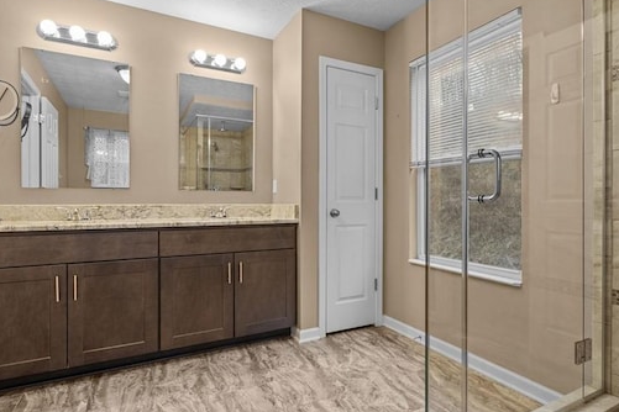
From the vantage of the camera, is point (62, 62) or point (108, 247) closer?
point (108, 247)

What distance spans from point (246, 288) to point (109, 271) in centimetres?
84

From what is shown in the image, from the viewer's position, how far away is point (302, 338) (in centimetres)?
274

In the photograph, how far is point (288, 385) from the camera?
206cm

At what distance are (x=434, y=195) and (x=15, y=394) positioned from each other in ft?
7.63

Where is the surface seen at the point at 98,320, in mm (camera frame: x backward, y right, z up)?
(-2226, -1200, -652)

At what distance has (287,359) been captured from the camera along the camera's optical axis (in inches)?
95.3

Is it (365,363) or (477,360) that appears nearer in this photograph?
(477,360)

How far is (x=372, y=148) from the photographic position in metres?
3.04

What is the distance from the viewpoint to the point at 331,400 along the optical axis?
1.88 m

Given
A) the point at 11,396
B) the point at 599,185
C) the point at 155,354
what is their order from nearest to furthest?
the point at 599,185, the point at 11,396, the point at 155,354

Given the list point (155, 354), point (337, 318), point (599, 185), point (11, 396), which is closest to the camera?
point (599, 185)

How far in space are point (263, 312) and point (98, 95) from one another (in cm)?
192

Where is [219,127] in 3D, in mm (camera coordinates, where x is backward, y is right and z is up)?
(-3103, -724, 636)

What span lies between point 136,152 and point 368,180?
1767 mm

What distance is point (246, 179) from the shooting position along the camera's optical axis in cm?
318

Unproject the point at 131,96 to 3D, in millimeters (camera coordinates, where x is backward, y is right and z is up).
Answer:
(-2825, -1289, 797)

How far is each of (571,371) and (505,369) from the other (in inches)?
10.8

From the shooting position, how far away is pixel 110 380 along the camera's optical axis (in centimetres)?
217

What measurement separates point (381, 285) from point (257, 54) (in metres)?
2.21

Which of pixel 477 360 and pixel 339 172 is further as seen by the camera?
pixel 339 172

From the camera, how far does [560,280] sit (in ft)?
5.38

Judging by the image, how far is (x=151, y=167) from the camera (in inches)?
114
